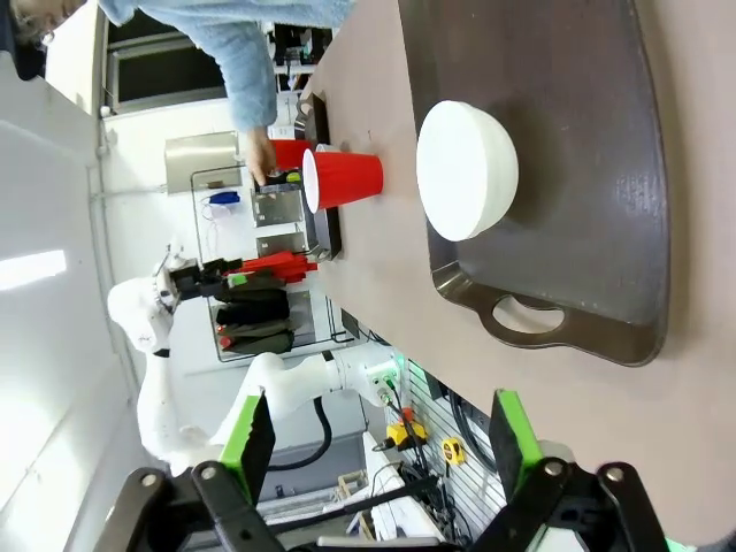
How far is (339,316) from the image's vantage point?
486.0cm

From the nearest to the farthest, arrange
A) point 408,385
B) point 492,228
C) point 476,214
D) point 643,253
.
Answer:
point 643,253 → point 476,214 → point 492,228 → point 408,385

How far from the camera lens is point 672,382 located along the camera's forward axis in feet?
0.677

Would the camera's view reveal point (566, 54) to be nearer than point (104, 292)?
Yes

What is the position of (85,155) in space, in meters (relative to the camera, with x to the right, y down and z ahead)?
(-2.663, -1.197, 3.085)

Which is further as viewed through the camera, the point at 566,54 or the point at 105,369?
the point at 105,369

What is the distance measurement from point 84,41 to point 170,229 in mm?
2210

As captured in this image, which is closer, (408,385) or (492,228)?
(492,228)

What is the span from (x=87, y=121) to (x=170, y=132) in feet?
2.944

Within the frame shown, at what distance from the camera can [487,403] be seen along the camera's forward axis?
43.4 cm

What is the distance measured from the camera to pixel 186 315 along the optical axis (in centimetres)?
404.2

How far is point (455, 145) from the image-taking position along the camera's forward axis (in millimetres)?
309

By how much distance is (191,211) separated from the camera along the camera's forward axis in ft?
12.778

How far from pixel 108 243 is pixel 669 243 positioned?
14.687 feet

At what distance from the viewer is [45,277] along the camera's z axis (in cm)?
240.3

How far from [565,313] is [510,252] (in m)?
0.082

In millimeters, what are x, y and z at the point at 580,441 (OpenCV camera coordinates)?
(168, 127, 296)

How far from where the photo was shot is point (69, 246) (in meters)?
2.813

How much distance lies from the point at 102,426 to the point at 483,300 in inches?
149.98

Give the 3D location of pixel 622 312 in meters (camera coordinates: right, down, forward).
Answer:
(0.163, 0.018, 0.241)

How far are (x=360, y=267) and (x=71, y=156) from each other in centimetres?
342.2

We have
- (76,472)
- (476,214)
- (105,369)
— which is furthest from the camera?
(105,369)

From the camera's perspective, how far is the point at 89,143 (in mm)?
3125
